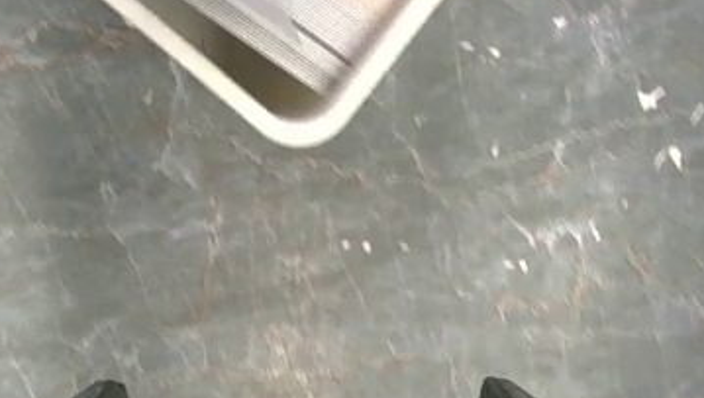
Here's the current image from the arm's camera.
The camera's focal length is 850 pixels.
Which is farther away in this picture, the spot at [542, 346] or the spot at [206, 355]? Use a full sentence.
Seen from the camera, of the spot at [542, 346] and the spot at [206, 355] the further one is the spot at [542, 346].

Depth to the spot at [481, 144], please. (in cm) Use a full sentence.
Measured from the camera, the spot at [481, 144] is 29.5 centimetres away.

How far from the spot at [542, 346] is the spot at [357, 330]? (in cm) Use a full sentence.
As the crow flies, the spot at [357, 330] to the spot at [542, 346] is 7.4 centimetres.

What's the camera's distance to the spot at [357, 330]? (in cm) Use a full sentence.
The camera sees the spot at [357, 330] at a depth of 28.8 centimetres.

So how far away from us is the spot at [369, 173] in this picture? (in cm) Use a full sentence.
Along the camera's viewing axis, the spot at [369, 173] is 28.2 centimetres out.

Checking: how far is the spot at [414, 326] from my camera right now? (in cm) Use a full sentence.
Along the camera's viewing axis, the spot at [414, 326] is 29.5 centimetres out.

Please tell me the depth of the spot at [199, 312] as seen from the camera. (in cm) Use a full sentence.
The spot at [199, 312] sits 26.8 centimetres from the camera.

